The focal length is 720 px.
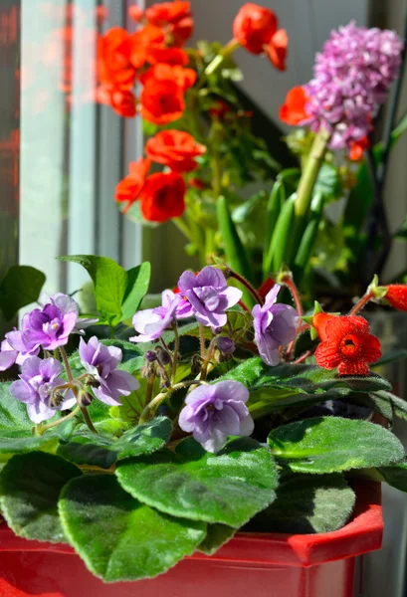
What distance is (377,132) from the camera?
5.41 ft

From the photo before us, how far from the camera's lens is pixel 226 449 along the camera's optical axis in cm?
41

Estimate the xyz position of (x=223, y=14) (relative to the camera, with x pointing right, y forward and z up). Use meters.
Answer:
(0.04, 1.55, 0.61)

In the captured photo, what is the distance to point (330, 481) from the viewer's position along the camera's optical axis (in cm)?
42

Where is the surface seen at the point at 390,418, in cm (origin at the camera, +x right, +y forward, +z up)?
(13, 52, -9)

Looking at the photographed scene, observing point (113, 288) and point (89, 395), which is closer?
point (89, 395)

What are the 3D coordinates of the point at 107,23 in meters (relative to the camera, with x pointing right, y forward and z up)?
(-0.17, 1.29, 0.49)

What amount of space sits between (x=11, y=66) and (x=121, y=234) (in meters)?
0.69

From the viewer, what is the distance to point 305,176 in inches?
43.4

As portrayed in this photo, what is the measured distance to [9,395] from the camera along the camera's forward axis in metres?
0.50

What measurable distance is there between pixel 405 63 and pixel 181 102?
58cm

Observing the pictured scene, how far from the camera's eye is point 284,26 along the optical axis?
162 cm

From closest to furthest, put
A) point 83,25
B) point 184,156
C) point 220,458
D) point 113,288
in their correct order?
point 220,458
point 113,288
point 184,156
point 83,25

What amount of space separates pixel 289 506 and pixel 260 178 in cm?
119

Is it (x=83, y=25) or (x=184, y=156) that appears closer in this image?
(x=184, y=156)

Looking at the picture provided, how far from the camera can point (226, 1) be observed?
154 centimetres

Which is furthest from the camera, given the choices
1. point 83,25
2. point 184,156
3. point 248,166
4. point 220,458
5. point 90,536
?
point 248,166

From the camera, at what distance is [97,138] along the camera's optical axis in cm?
124

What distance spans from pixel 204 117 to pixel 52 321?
3.66 feet

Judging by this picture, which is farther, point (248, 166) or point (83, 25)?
point (248, 166)

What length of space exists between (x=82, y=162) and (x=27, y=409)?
746mm

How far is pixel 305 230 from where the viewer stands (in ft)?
3.43

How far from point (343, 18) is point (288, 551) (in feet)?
5.03
